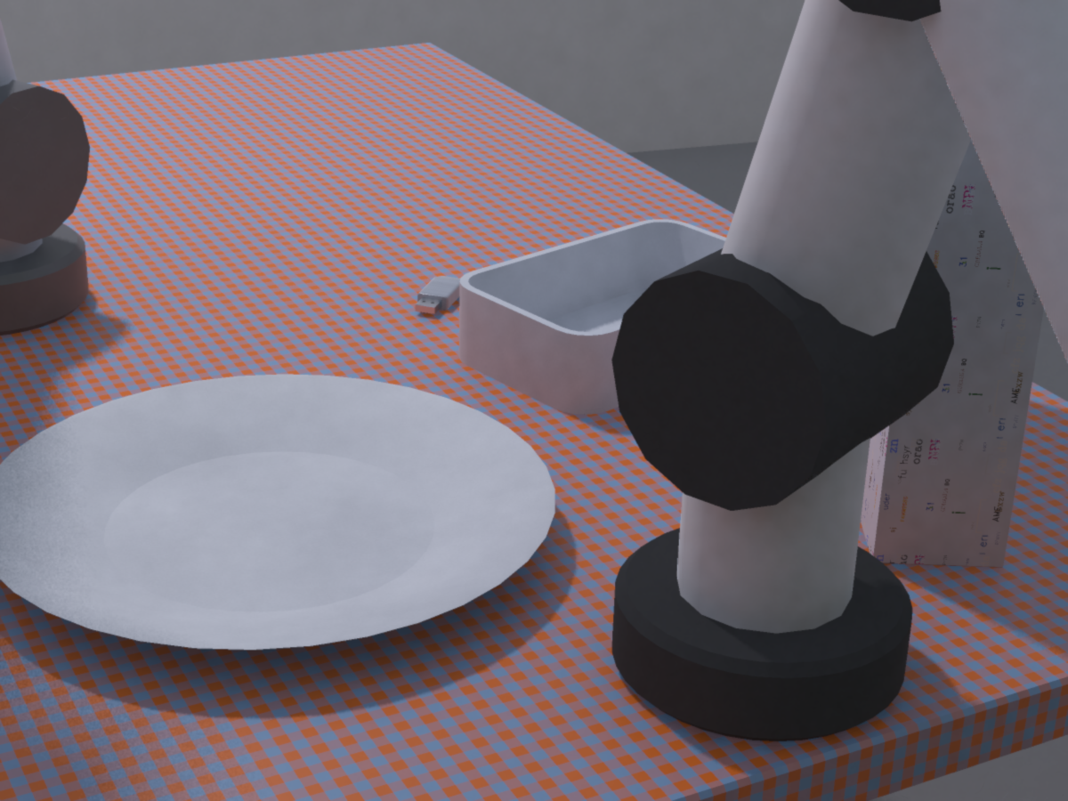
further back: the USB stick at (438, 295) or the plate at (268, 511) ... the USB stick
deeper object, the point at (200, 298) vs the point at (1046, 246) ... the point at (200, 298)
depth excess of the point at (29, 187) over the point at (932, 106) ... 40.9 centimetres
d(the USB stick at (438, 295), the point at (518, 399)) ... 12.9 centimetres
